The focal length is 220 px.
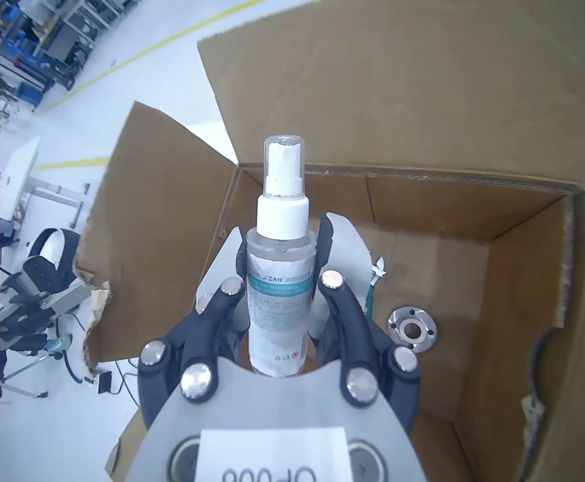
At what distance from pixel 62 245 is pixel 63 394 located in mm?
1127

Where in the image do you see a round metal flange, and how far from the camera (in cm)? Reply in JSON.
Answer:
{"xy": [411, 329], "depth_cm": 26.7}

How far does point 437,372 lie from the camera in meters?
0.254

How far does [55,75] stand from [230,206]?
17.249 ft

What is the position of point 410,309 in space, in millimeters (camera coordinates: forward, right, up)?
(278, 164, -100)

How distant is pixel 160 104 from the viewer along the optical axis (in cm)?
193.8

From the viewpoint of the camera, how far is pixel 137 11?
289.8 centimetres

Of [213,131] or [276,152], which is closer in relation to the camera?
[276,152]

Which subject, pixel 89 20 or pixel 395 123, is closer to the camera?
pixel 395 123

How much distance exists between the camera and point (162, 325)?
0.218 meters

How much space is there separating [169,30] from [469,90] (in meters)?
3.380

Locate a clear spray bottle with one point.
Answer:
(277,291)

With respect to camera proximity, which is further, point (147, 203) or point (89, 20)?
point (89, 20)

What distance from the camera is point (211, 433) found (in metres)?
0.047

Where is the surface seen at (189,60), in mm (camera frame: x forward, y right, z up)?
(1930, -874, 1595)

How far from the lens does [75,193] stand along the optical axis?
6.247ft

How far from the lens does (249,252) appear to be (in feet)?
0.360

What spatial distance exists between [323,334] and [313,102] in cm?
17.6

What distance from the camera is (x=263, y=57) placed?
174 mm
